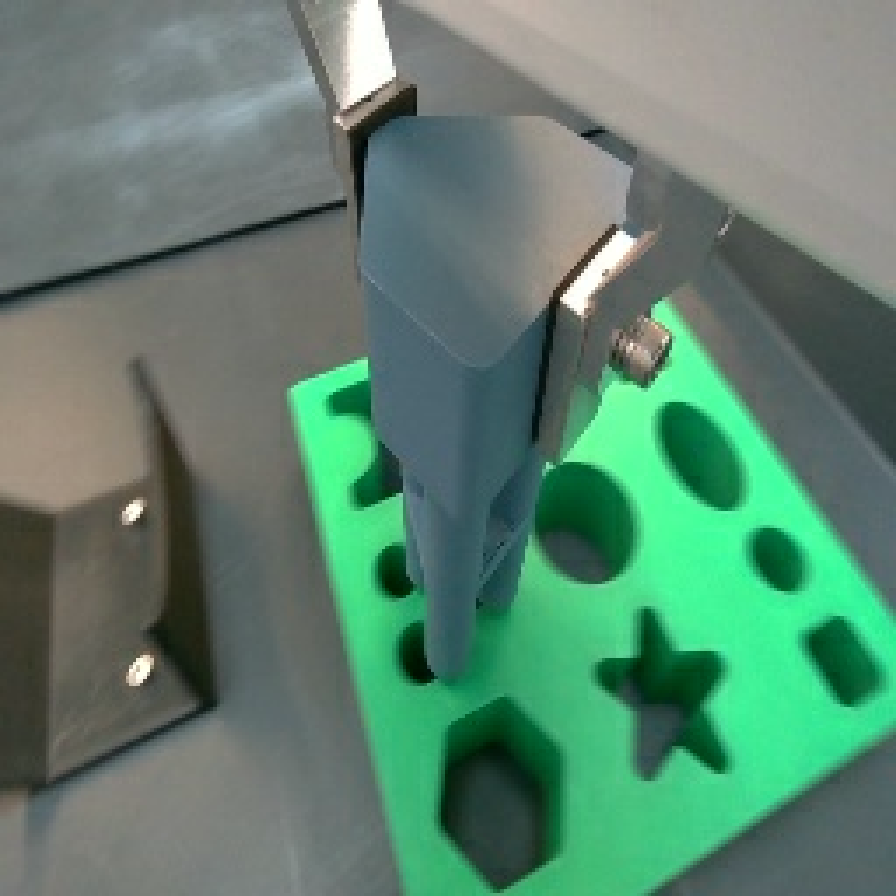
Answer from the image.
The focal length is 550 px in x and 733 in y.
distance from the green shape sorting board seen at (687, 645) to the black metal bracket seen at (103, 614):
30 cm.
